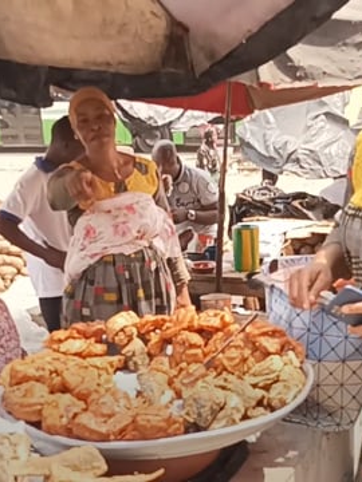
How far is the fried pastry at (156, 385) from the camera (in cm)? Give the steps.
Opposite edges: (138, 391), (173, 391)
Real size ≈ 6.8 cm
Size in pixels = 173 − 138 = 35 px
Focal length ≈ 720 px
Depth = focal length × real size ÷ size in pixels = 720 × 6.8 ÷ 35 = 139.9 cm
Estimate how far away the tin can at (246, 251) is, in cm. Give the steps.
Opposite edges: (246, 223), (246, 273)
Real size ≈ 31.2 cm
Size in pixels = 273 − 223 = 50 px
Depth = focal length × real size ÷ size in pixels = 720 × 31.2 ÷ 50 = 449.3 cm
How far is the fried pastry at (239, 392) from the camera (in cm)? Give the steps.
Opposite edges: (203, 380), (264, 402)
Real size ≈ 12.5 cm
Size in pixels = √((264 − 203)² + (402 − 380)²) = 65 px
Depth = focal length × real size ÷ size in pixels = 720 × 12.5 ÷ 65 = 138.5 cm
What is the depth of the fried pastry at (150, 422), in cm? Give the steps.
Opposite edges: (122, 434), (184, 430)
Real size ≈ 10.9 cm
Size in pixels = √((184 − 122)² + (434 − 430)²) = 62 px
Depth = focal length × real size ÷ size in pixels = 720 × 10.9 ÷ 62 = 126.6 cm
